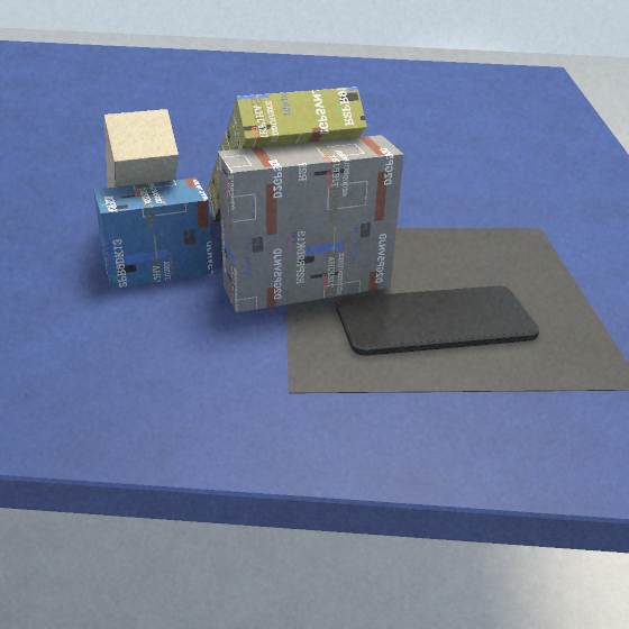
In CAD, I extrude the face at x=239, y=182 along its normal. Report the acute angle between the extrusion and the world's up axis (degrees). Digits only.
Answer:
90
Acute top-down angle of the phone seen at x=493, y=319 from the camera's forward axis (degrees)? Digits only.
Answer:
78
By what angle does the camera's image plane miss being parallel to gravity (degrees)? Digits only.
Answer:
34
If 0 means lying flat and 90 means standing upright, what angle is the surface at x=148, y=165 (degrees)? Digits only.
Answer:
55
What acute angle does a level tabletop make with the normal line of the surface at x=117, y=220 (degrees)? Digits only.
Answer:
0
